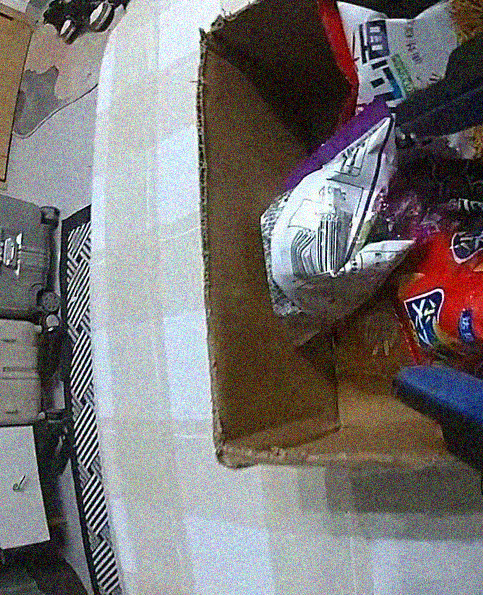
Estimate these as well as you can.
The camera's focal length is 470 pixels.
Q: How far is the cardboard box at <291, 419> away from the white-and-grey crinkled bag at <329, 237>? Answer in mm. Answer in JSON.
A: {"answer_mm": 92}
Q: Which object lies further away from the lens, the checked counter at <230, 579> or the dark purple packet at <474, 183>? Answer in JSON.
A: {"answer": "checked counter"}
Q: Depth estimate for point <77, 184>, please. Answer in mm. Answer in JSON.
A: {"answer_mm": 1456}
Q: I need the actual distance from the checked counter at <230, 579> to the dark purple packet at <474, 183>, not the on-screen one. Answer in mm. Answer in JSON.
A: {"answer_mm": 297}
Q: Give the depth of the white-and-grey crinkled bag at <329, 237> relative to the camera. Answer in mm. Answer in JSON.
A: {"answer_mm": 155}
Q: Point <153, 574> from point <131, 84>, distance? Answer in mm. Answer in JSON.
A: {"answer_mm": 444}
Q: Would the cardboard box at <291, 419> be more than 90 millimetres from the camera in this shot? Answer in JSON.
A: {"answer": true}
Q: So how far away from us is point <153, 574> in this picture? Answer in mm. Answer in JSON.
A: {"answer_mm": 347}
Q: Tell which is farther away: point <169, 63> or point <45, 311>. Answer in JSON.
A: {"answer": "point <45, 311>"}
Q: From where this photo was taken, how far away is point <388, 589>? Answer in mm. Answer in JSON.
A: {"answer_mm": 223}
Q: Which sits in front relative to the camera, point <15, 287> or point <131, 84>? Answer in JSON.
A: {"answer": "point <131, 84>"}
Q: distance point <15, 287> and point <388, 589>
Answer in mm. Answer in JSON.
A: {"answer_mm": 1313}
